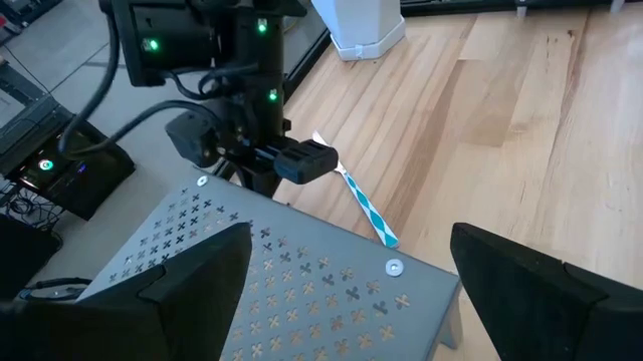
Question: Tell me the distance from the camera to pixel (249, 280). Reply in plain English.
Answer: 0.193 m, roughly.

Question: Pixel (333, 204) is how far from pixel (183, 223)? Reply in plain English.
Answer: Approximately 0.194 m.

Question: I'd like the distance from the camera to pixel (333, 204). Reply in plain English.
Answer: Depth: 0.399 m.

Question: Need the camera-distance difference: pixel (587, 150) minus pixel (183, 223). Reply in plain English.
Answer: Roughly 0.081 m farther from the camera.

Question: Looking at this photo, what's the depth of pixel (561, 255)? Reply in plain English.
Answer: Roughly 0.281 m from the viewpoint.

Question: between pixel (161, 325) and pixel (325, 78) which is further from camera
Reply in plain English.
Answer: Pixel (325, 78) is farther.

Question: Straight-line distance, pixel (587, 150) to pixel (325, 78)? Reply in plain English.
Answer: Looks like 0.380 m.

